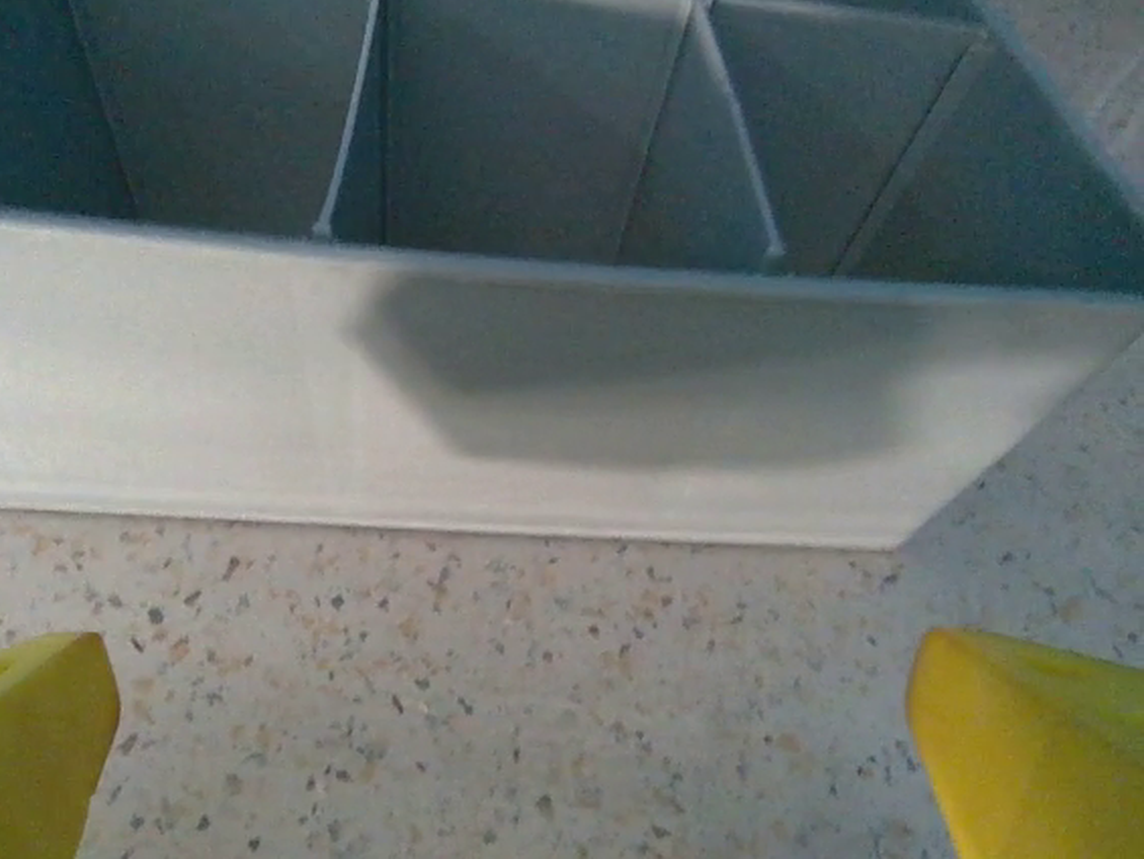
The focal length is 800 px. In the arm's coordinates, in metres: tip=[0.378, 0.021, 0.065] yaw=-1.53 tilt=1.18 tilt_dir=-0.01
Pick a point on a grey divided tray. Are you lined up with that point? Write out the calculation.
Grey divided tray: pixel (638, 211)
Spot straight below the gripper: (471, 790)
Offset right in the image ~ 0.032 m
Offset up in the image ~ 0.112 m
Image right, in the arm's axes = (cos(yaw), sin(yaw)) = (cos(-1.53), sin(-1.53)) = (0.041, -0.999)
Image up, in the arm's axes = (-sin(yaw), cos(yaw)) = (0.999, 0.041)
Move = offset right * image right + offset up * image up = 0.032 * (0.041, -0.999) + 0.112 * (0.999, 0.041) = (0.113, -0.027) m
Goal = tip + move = (0.378, 0.021) + (0.113, -0.027) = (0.491, -0.006) m
Length of the move = sqrt(0.113**2 + (-0.027)**2) = 0.116 m
Lined up (within 0.02 m)? 0.116 >= 0.02, so no
